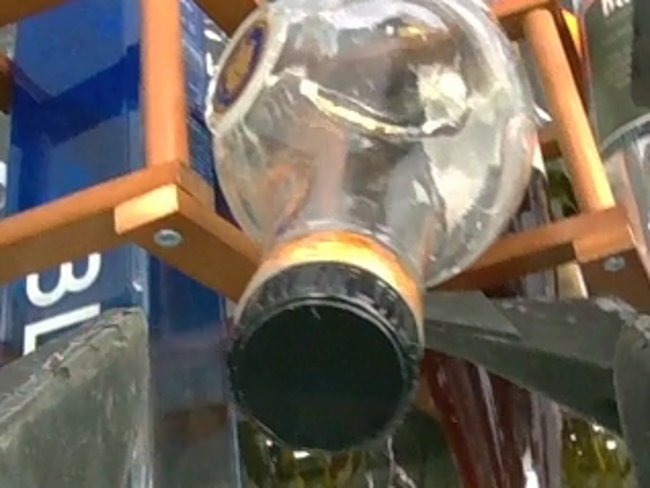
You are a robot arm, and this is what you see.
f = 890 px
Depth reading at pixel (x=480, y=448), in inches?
13.4 inches.
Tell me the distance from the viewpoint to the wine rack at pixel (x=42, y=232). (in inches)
10.1 inches.
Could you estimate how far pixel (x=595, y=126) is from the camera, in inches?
13.9 inches.
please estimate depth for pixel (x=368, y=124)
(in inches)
7.9 inches.
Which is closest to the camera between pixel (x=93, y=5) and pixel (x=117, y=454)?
Pixel (x=117, y=454).
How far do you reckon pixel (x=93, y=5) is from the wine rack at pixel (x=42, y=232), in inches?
5.4 inches.
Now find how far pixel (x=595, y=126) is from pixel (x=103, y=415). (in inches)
10.8 inches.
